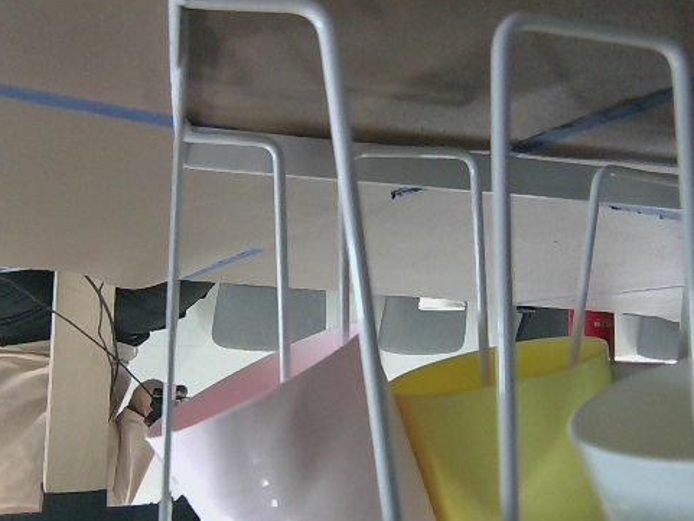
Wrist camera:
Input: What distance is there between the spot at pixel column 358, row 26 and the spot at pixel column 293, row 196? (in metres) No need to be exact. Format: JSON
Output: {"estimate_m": 0.16}
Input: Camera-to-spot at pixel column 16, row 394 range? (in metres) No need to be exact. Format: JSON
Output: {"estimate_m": 1.51}
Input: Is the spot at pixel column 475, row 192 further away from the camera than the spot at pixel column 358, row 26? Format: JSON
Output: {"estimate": true}
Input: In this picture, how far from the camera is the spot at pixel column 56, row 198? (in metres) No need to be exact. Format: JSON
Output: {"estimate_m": 0.32}
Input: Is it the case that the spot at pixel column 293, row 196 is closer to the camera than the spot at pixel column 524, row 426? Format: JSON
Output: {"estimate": false}
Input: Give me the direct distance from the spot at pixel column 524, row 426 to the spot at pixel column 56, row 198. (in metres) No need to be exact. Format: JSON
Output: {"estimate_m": 0.24}
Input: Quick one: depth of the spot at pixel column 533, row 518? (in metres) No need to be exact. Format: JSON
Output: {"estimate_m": 0.19}
